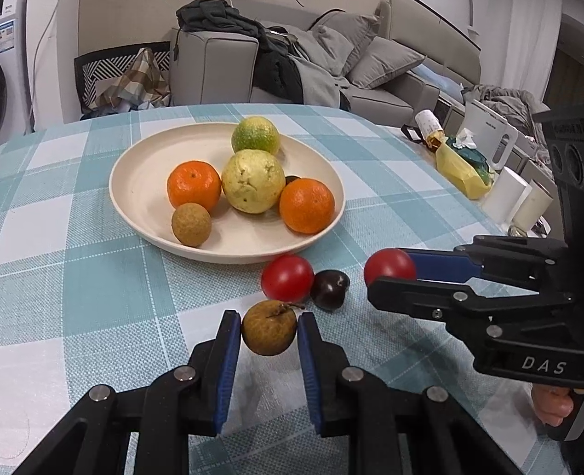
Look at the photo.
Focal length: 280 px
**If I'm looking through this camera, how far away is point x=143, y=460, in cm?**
4.1 cm

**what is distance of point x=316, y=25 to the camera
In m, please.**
1.253 m

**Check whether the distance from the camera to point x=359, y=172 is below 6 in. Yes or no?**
No

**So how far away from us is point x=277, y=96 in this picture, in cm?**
94.6 cm

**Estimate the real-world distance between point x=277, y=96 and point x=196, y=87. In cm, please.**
29.4 cm

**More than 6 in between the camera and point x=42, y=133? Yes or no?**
Yes

